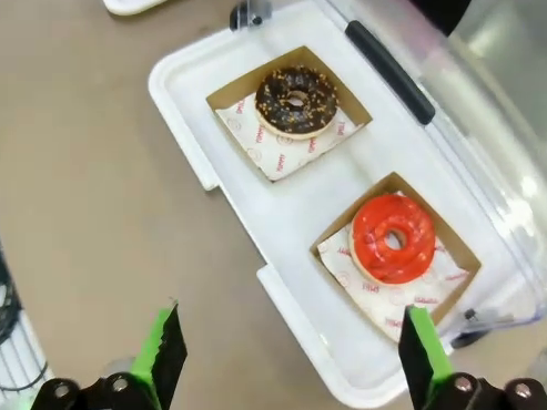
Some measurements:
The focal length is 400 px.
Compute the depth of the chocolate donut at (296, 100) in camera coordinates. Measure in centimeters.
45
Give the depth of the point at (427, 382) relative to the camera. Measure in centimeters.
10
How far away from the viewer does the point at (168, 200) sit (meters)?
0.43
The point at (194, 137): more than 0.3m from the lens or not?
yes
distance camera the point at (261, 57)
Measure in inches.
19
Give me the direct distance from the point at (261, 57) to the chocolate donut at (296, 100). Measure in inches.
3
